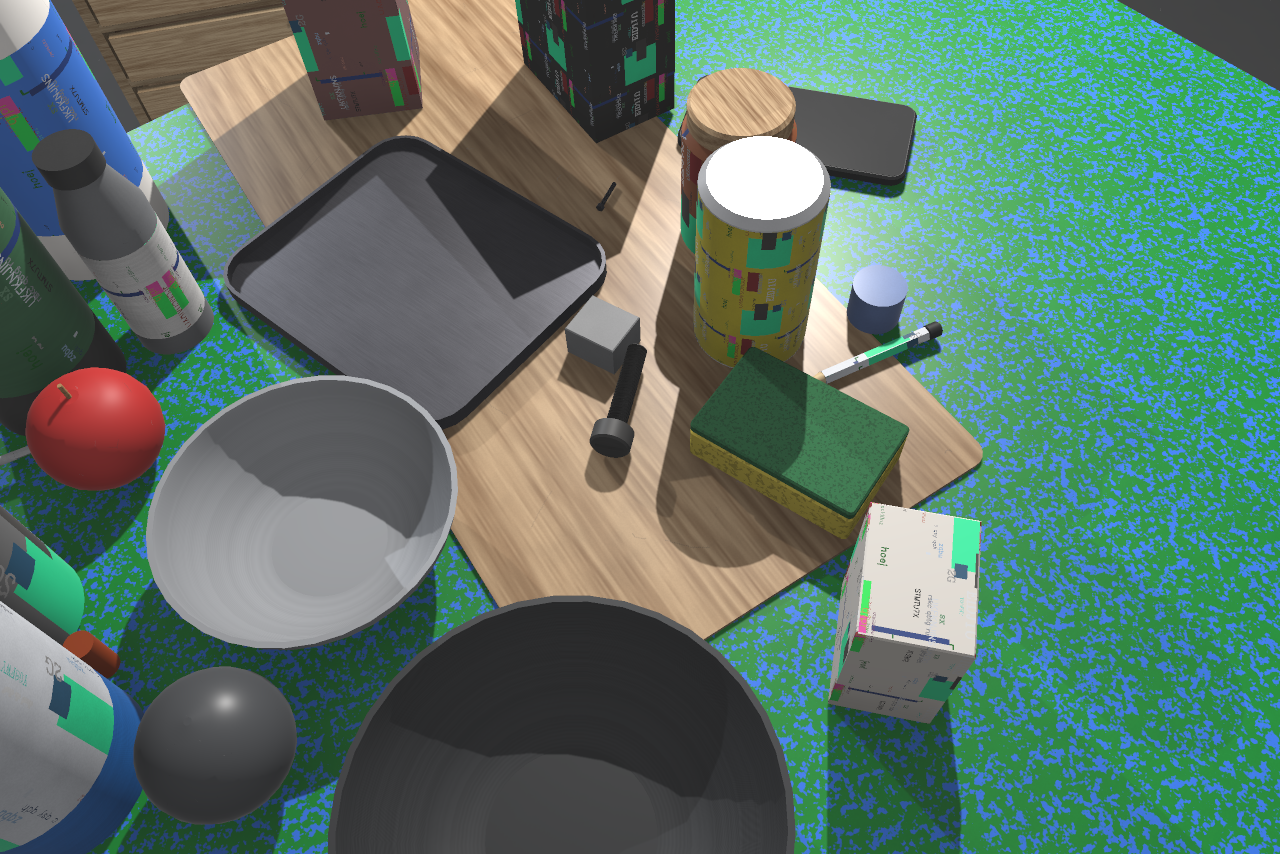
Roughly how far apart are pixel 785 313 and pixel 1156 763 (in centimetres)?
27.9

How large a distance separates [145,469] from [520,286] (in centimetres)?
23.4

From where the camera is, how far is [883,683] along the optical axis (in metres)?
0.454

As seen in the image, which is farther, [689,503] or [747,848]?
[689,503]

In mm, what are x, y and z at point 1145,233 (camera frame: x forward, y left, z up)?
(648, -318, 122)

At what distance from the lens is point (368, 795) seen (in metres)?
0.436

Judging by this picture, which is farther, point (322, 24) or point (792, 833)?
point (322, 24)

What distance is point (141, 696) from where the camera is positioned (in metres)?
0.502

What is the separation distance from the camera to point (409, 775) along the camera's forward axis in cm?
45.4

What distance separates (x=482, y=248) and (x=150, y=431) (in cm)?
22.2

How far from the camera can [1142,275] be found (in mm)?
629

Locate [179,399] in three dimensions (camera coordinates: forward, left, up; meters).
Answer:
(0.597, 0.267, 0.016)

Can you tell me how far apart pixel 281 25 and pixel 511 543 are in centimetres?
125.1

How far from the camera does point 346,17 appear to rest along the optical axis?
65.6cm

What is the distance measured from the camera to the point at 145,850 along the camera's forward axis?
463 millimetres

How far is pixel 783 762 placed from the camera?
423 millimetres

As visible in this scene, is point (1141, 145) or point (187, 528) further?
point (1141, 145)
